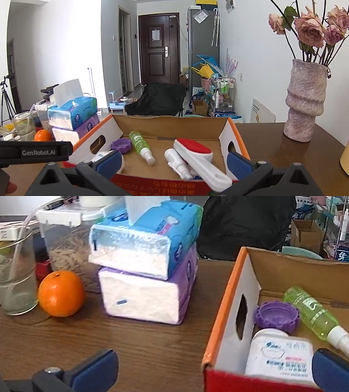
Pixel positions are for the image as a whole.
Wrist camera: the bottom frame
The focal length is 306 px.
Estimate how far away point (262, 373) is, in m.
0.243
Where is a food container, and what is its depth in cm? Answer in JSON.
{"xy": [70, 237], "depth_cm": 37.6}
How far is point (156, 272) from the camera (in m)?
0.334
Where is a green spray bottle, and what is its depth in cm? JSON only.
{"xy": [319, 319], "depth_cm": 34.2}
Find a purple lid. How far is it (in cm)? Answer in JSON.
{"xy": [278, 316], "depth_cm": 36.0}
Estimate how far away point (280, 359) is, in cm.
26.0
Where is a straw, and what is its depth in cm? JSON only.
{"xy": [18, 247], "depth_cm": 32.6}
